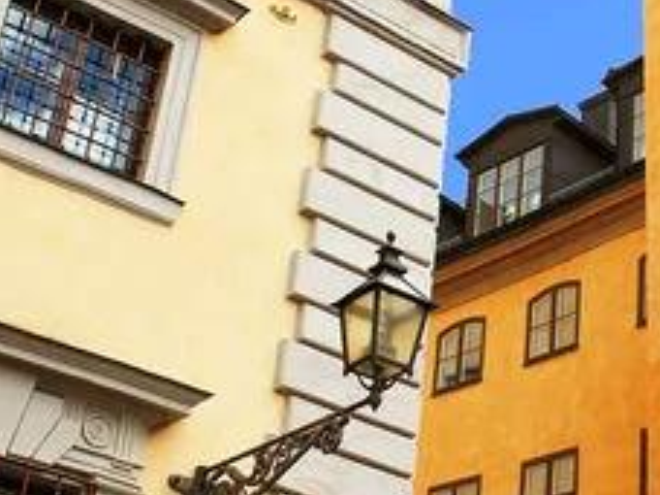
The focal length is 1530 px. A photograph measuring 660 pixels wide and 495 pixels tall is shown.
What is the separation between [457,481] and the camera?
22.8 m

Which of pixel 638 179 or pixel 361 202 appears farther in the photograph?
pixel 638 179

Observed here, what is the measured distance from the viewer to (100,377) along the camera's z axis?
8307 mm

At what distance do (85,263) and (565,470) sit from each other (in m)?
13.5

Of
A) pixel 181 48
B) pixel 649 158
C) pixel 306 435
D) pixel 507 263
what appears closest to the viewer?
pixel 306 435

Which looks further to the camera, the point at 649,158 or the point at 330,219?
the point at 649,158

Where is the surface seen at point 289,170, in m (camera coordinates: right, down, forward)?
(-0.25, -0.49, 9.81)

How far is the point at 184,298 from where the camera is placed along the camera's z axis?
905cm

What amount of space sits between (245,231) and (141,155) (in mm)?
774

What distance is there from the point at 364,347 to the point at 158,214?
78.2 inches

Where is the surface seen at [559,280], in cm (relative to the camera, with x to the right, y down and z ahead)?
(346, 51, 2292)

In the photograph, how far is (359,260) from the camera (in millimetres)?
9795

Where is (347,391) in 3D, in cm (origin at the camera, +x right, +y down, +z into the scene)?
(11, 88, 941)

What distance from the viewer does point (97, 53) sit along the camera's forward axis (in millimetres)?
9515

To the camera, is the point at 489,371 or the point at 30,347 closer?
the point at 30,347

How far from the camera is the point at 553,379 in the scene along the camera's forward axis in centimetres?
2209

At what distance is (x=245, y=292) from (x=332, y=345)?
0.63m

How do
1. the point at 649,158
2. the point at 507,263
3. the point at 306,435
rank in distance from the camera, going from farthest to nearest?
the point at 507,263
the point at 649,158
the point at 306,435

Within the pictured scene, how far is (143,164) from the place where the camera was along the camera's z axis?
30.6 feet

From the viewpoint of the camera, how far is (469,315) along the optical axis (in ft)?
80.3

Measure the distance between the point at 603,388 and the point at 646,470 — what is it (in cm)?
192

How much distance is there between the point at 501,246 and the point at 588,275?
1.92 meters

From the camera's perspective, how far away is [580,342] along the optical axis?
21924mm
